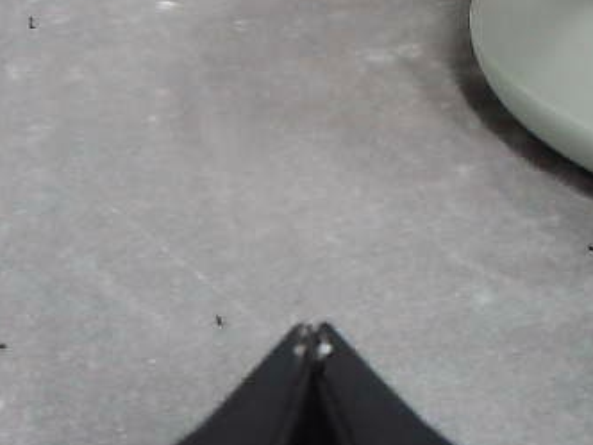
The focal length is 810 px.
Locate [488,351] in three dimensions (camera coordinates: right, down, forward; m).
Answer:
(0.066, 0.044, 0.278)

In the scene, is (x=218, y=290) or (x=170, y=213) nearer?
(x=218, y=290)

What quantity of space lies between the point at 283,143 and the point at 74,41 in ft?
0.502

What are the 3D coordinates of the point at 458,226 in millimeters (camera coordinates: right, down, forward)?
(66, 1, 329)

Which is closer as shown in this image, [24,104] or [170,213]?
[170,213]

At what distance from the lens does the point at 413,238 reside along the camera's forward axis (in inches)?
12.71

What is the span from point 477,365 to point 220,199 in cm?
12.9

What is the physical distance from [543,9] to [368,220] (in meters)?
0.108

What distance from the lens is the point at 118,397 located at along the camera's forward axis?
0.262 meters

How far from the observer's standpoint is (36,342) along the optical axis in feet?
0.919

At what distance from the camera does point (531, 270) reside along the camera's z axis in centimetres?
30.8

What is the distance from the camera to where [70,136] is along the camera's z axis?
37.6 centimetres

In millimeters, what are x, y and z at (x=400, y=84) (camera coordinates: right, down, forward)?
(54, -71, 416)

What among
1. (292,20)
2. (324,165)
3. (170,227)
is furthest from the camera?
(292,20)

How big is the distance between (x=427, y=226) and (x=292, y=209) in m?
0.056

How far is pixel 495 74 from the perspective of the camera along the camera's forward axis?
361 mm

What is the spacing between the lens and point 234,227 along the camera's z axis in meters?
0.327

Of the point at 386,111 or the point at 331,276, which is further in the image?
the point at 386,111

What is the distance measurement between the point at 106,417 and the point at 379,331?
0.095 metres

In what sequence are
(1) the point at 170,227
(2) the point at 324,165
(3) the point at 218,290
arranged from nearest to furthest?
(3) the point at 218,290 → (1) the point at 170,227 → (2) the point at 324,165

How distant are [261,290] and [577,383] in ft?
0.372

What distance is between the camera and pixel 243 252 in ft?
1.036

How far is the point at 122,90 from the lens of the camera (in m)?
0.409
